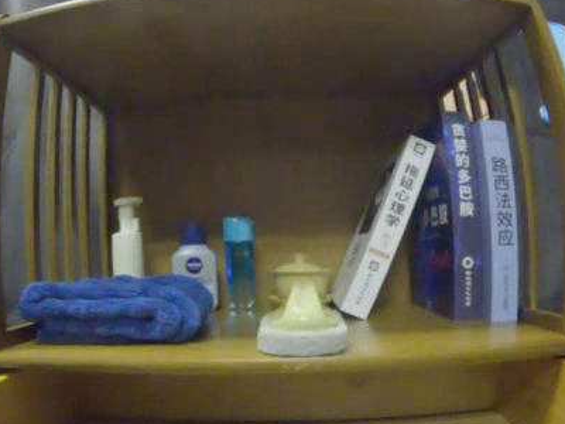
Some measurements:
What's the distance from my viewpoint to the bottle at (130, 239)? 61.7cm
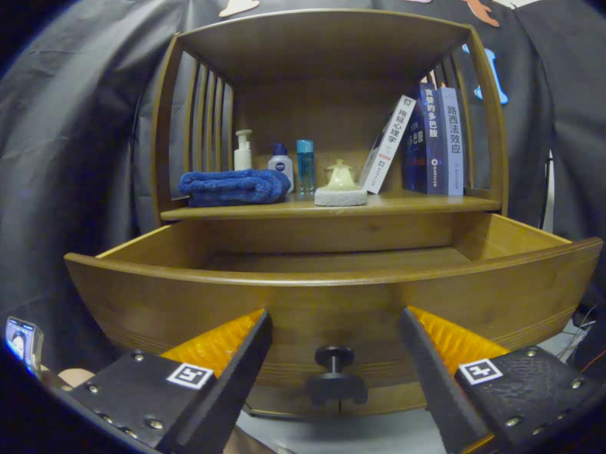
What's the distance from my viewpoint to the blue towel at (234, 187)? 38.3cm
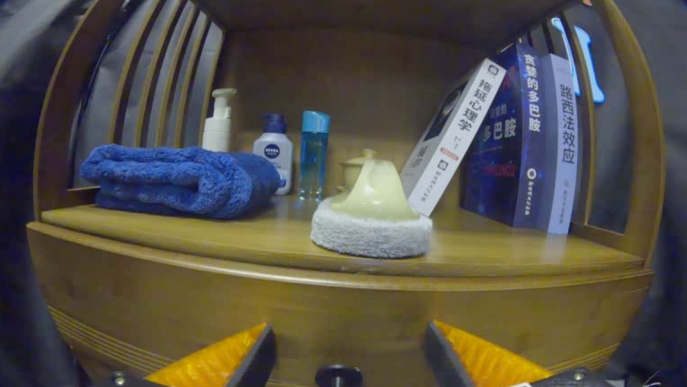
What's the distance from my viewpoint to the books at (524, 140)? 28.8cm
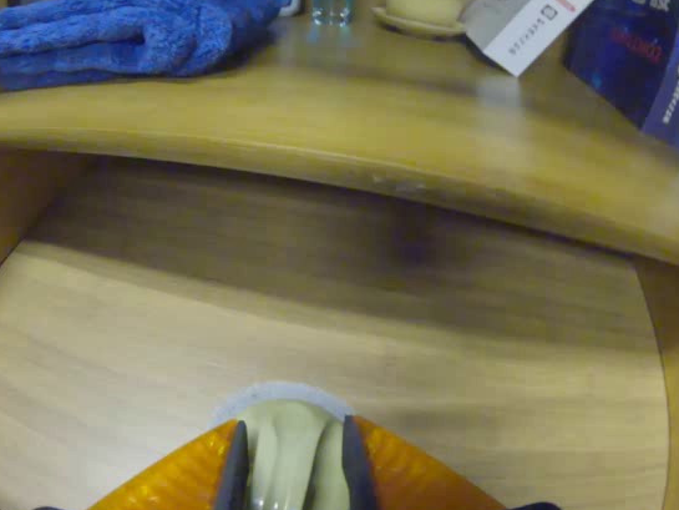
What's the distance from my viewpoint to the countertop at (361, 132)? 15.0cm
